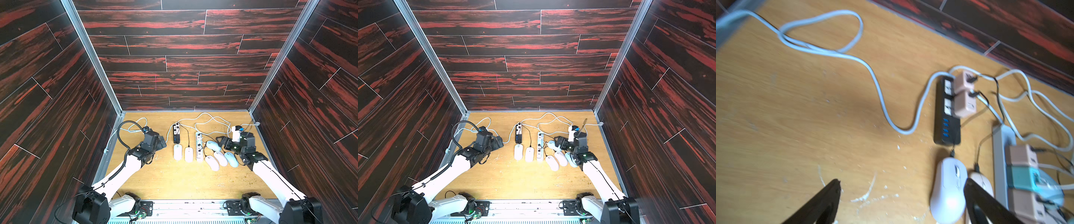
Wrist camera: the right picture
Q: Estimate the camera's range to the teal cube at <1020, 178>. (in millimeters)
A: 249 millimeters.
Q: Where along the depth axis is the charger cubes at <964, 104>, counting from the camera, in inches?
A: 9.8 inches.
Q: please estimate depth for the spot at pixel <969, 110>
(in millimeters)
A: 244 millimeters.
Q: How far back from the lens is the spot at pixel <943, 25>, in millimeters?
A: 391 millimeters.
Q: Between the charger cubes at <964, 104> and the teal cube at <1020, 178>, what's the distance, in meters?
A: 0.175 meters.
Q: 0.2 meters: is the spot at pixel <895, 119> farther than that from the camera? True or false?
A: True.
